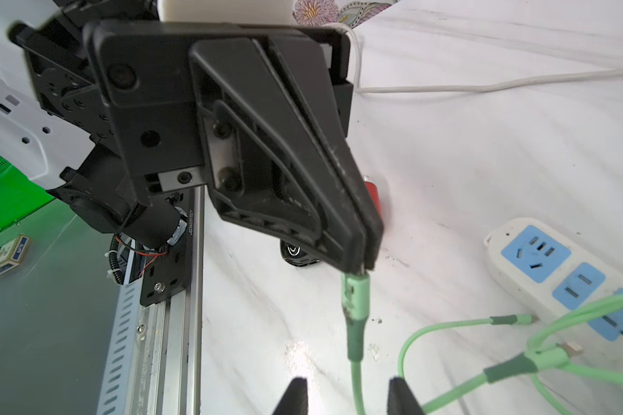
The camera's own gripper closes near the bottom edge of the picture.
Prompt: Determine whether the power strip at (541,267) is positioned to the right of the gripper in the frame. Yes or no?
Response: Yes.

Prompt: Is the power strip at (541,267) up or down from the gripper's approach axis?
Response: down

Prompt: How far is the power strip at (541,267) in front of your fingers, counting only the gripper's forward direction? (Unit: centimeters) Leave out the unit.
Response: 12.5

